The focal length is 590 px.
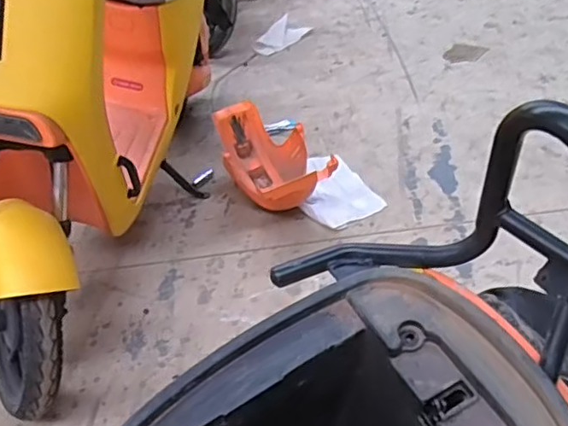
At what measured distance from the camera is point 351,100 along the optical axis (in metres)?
2.183

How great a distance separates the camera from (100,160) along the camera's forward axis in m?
1.169

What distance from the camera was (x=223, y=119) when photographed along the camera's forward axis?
1773 mm

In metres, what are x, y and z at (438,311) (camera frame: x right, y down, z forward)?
(0.119, 0.076, 0.444)

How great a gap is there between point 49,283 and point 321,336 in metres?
0.744

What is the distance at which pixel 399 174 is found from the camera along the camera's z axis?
174.4 centimetres

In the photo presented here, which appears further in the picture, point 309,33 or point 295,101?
point 309,33

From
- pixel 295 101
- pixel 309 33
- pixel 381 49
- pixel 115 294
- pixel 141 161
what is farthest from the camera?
pixel 309 33

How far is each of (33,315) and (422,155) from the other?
1.218 metres

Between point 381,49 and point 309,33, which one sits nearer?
point 381,49

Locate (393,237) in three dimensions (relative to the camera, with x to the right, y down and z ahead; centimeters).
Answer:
(28.3, 6.4, 150.8)

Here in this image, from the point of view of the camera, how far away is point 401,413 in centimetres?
44.1

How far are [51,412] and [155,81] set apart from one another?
0.927 metres

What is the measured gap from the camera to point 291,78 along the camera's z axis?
2433mm

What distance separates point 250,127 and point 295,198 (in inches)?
16.81

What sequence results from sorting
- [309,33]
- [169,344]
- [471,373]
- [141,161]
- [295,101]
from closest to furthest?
[471,373] < [169,344] < [141,161] < [295,101] < [309,33]

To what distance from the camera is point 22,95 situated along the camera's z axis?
1000mm

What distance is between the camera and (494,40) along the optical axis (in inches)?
98.18

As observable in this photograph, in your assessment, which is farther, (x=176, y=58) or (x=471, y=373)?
(x=176, y=58)

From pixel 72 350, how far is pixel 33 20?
2.324 feet

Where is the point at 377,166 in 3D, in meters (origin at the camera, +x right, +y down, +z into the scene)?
(0.288, -0.143, 1.800)

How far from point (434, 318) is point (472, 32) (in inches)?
96.36

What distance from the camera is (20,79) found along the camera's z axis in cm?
99.7
